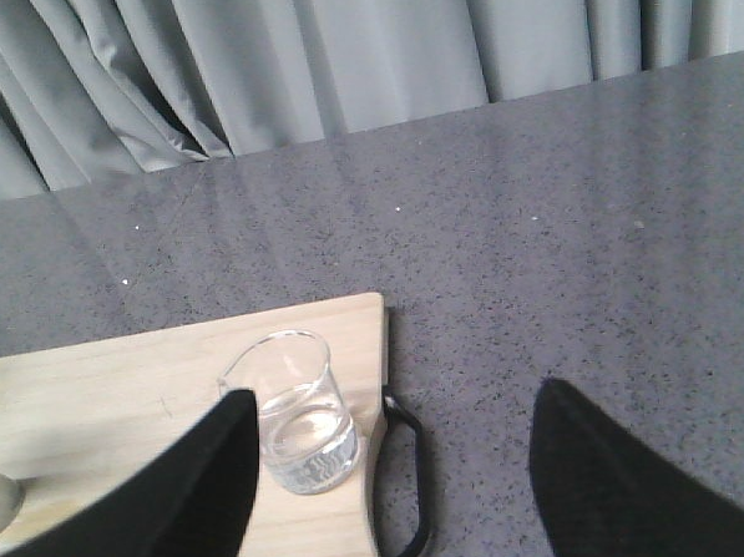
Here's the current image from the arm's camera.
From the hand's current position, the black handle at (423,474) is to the right.
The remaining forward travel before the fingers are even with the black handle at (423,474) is 13.3 cm.
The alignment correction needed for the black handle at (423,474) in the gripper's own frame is 1.2 cm right and 12.1 cm down.
